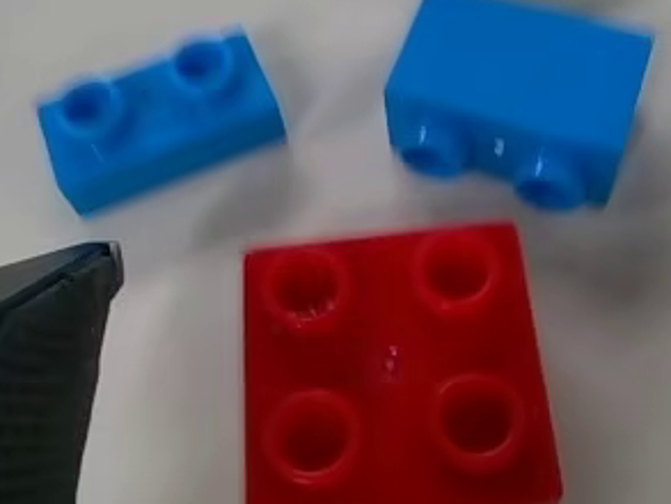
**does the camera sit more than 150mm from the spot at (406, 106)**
no

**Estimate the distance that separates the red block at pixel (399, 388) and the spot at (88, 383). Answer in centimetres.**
3.2cm

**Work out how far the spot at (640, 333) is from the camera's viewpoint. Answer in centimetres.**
11.2cm

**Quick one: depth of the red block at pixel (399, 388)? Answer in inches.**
3.7in

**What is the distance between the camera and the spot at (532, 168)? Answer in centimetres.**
11.8cm

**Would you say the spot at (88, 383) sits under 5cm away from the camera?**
no

